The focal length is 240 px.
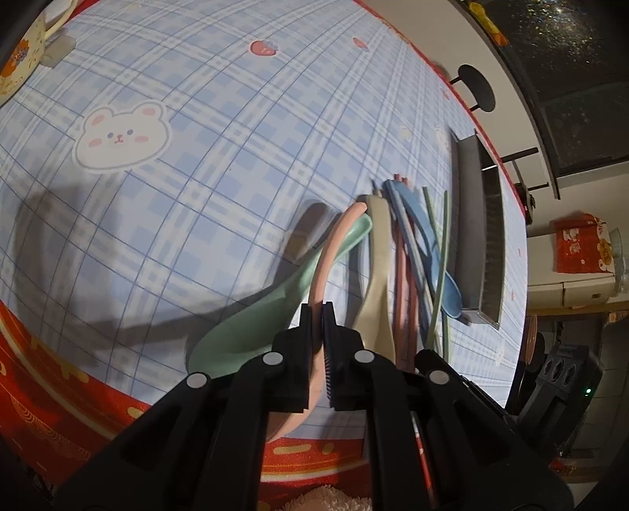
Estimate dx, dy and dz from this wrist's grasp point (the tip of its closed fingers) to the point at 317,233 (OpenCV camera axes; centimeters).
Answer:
(0.2, -4.7, 2.9)

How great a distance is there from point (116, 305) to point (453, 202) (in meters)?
0.343

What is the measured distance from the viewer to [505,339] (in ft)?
1.210

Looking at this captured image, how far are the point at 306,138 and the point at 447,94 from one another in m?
0.404

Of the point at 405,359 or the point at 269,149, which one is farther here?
the point at 405,359

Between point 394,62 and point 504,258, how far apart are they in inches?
12.82

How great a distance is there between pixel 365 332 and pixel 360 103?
0.205 meters

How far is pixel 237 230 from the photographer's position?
0.133m

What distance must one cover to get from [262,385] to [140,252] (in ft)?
0.306

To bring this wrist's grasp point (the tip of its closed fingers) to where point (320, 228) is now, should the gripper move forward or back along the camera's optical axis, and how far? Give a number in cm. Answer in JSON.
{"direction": "forward", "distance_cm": 3.1}

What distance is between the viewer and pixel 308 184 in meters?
0.160

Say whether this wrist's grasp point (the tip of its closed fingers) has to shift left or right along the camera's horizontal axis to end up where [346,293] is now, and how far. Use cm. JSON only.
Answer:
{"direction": "right", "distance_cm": 2.3}

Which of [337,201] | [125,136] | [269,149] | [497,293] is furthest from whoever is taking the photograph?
[497,293]

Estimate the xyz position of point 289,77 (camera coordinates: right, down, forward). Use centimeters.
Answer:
(-2.1, -14.6, 16.3)

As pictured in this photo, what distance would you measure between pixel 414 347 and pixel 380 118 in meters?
0.226

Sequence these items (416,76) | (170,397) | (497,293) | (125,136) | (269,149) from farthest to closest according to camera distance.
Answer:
1. (416,76)
2. (497,293)
3. (269,149)
4. (125,136)
5. (170,397)

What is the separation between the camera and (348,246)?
15.9cm

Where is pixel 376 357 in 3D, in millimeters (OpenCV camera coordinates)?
(22, 38, 79)

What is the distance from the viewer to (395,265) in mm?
196

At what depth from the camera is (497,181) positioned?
0.310 m

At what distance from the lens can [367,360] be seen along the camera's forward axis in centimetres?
7.7

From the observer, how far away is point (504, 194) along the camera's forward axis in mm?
445

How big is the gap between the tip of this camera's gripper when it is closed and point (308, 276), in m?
0.024

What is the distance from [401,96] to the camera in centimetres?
24.7

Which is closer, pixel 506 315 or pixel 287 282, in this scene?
pixel 287 282

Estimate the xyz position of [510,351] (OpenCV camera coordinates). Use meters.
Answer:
(0.461, 0.233, 0.396)

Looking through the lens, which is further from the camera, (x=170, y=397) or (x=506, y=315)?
(x=506, y=315)
